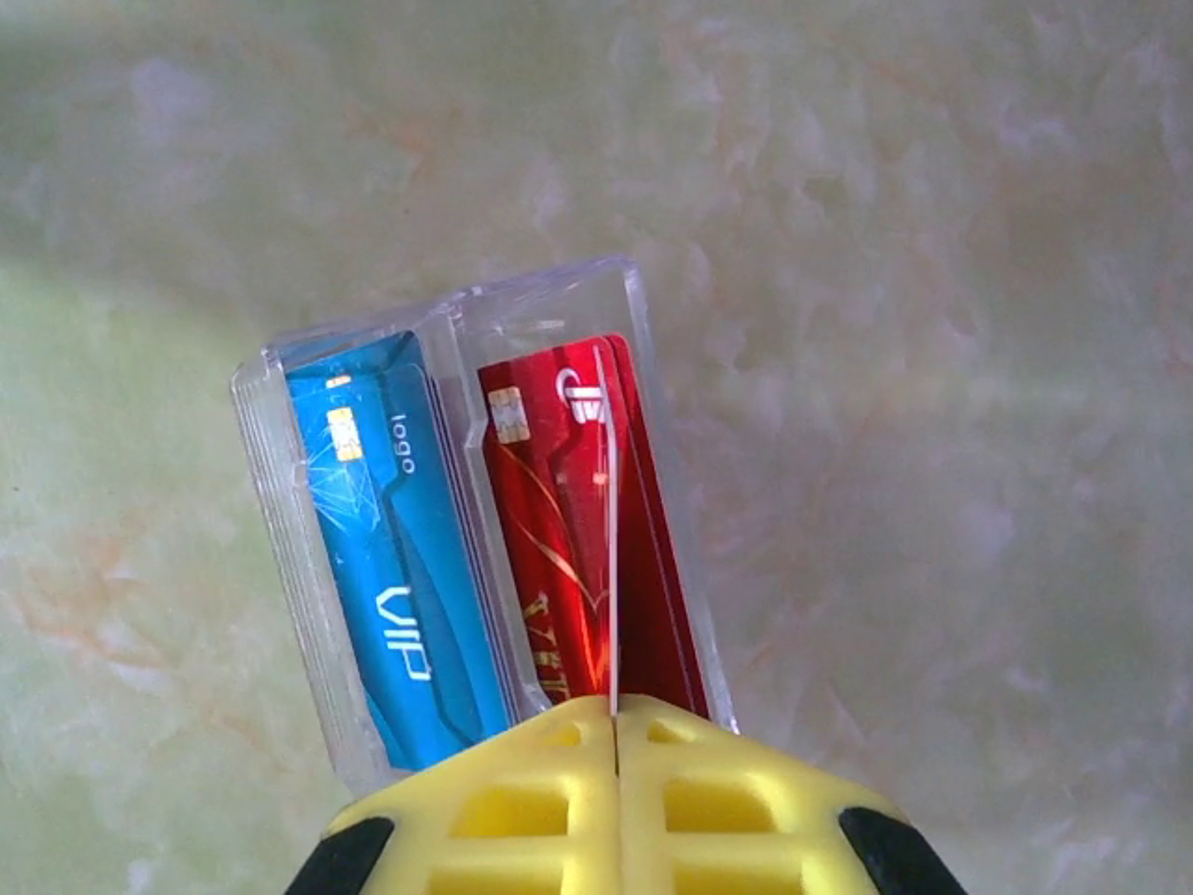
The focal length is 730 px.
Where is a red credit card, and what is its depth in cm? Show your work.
Position in the image: (548, 437)
Opposite edges: (509, 557), (666, 522)
Apparent span = √((666 − 509)² + (557 − 522)²) = 161 px
Physical span ≈ 3.1 cm
Distance from the camera = focal length × physical span ÷ apparent span = 730 × 3.1 ÷ 161 = 14.1 cm
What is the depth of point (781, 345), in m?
0.20
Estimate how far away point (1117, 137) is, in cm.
22.5
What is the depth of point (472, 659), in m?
0.14
